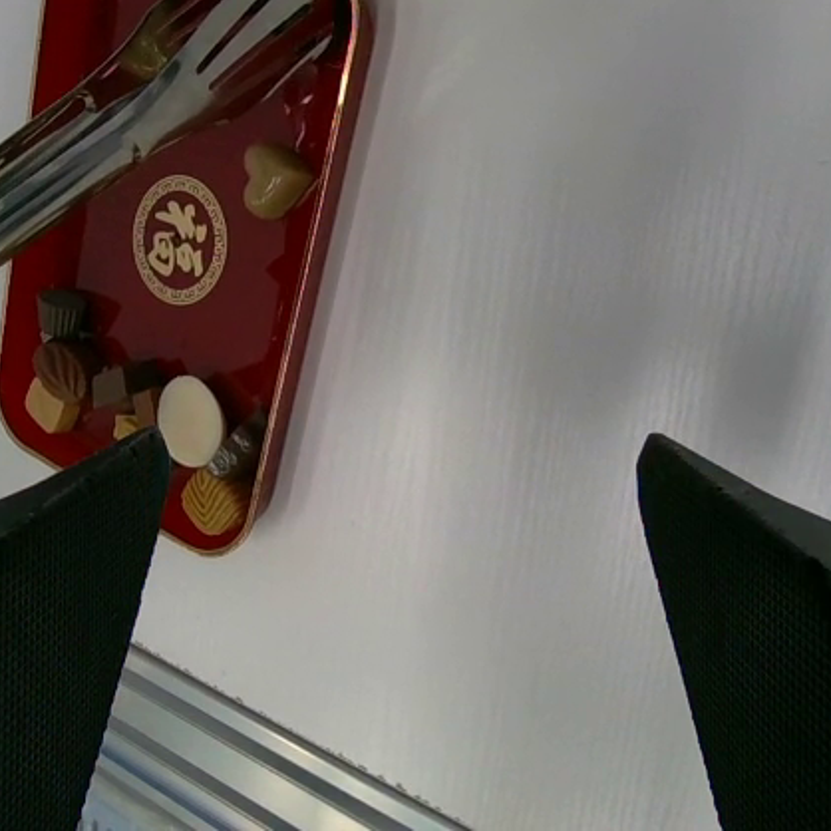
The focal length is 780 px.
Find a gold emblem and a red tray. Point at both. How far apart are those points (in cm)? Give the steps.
Gold emblem: pixel (179, 225), depth: about 33.3 cm
Red tray: pixel (237, 338), depth: about 32.3 cm
Offset in the image plane: about 5.6 cm
Depth offset = 33.3 - 32.3 = 1.0 cm
Straight-line distance = sqrt(offset in the image plane^2 + depth offset^2) = sqrt(5.6^2 + 1.0^2) = 5.7 cm
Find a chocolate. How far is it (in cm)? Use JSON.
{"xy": [215, 503], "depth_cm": 31.6}
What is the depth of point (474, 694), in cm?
28.8
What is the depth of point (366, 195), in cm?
28.9
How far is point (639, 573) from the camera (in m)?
0.25
